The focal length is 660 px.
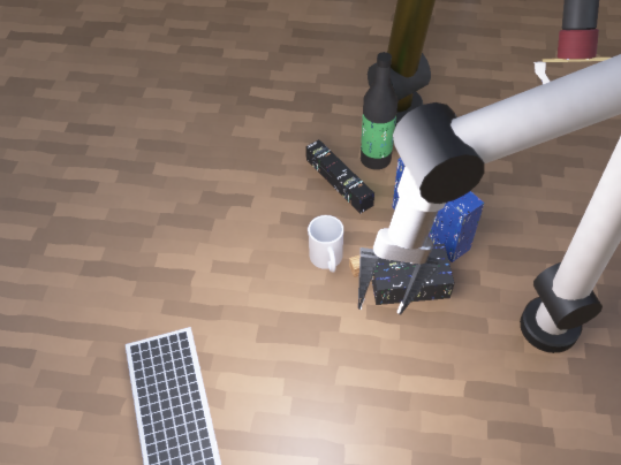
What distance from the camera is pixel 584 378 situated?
1.244 meters

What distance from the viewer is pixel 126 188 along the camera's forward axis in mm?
1563

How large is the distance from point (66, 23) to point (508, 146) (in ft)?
5.110

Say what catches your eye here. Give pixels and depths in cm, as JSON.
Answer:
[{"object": "mug", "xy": [330, 250], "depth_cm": 134.1}, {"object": "keyboard", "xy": [180, 452], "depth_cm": 116.5}, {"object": "bottle", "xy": [379, 117], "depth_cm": 144.7}, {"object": "box", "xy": [340, 176], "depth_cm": 150.7}]

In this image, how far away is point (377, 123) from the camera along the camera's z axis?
1462 millimetres

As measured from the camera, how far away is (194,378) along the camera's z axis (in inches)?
49.15

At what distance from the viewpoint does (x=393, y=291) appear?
4.319 ft

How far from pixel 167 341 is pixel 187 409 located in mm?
151

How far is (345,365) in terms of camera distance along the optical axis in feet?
4.180

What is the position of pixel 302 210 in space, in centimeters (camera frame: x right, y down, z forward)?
(-1.8, -5.1, 151.1)

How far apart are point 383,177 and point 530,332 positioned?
1.676 feet

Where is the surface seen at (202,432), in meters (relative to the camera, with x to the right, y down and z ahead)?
(-0.196, 0.363, 1.184)

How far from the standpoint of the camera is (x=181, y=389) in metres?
1.235

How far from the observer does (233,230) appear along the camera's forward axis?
148.0cm
